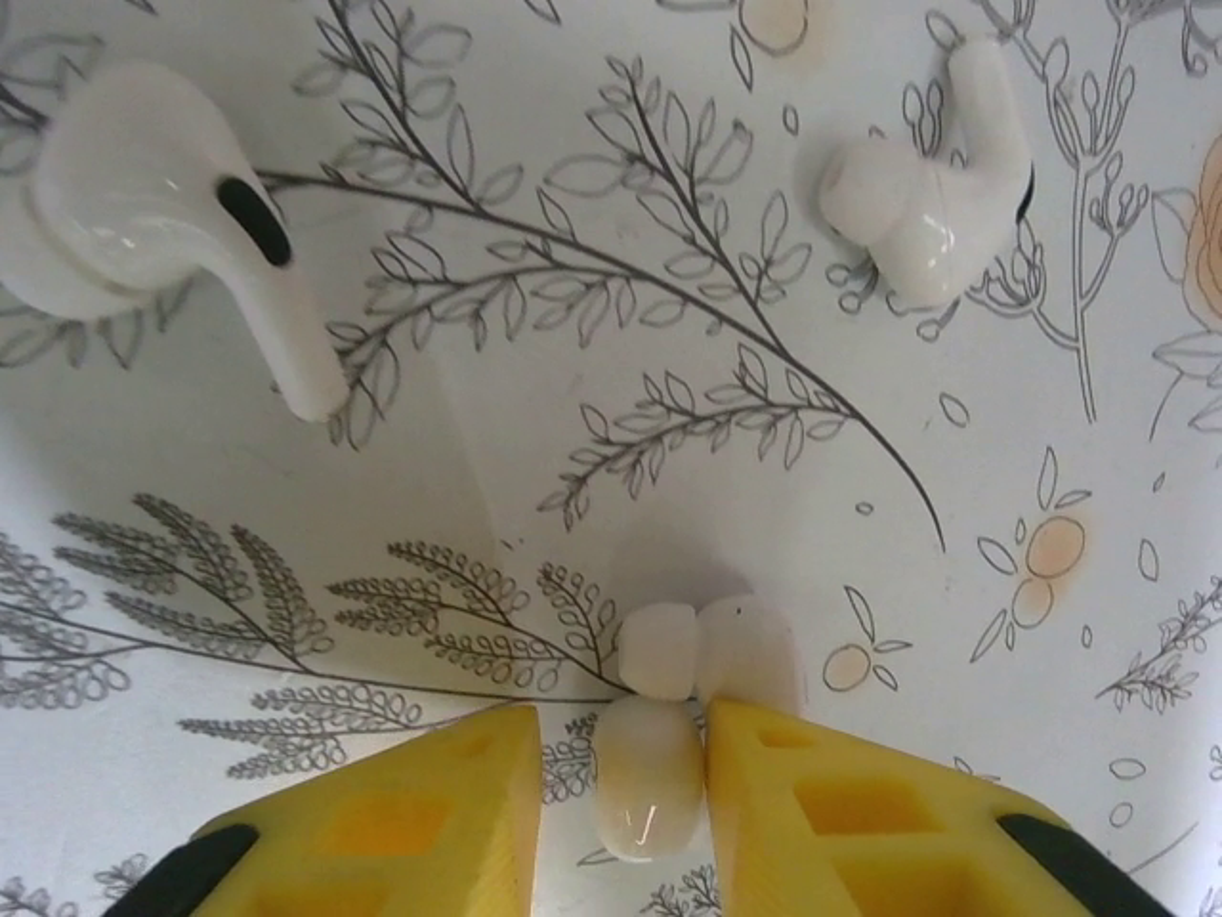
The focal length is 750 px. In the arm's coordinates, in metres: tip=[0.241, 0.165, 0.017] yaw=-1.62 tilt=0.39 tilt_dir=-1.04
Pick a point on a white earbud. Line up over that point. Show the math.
White earbud: pixel (650, 774)
Going straight down, the gripper lands at: (626, 742)
Offset right in the picture ≈ 0.002 m
Offset up in the picture ≈ -0.003 m
Picture right, in the arm's axes = (cos(yaw), sin(yaw)) = (cos(-1.62), sin(-1.62)) = (-0.049, -0.999)
Picture up, in the arm's axes = (-sin(yaw), cos(yaw)) = (0.999, -0.049)
Move = offset right × picture right + offset up × picture up = 0.002 × (-0.049, -0.999) + (-0.003) × (0.999, -0.049) = (-0.003, -0.002) m
Goal = tip + move = (0.241, 0.165) + (-0.003, -0.002) = (0.238, 0.163) m
Length of the move = √((-0.003)² + (-0.002)²) = 0.004 m
Lined up before the move (within 0.02 m)? 0.004 < 0.02, so yes
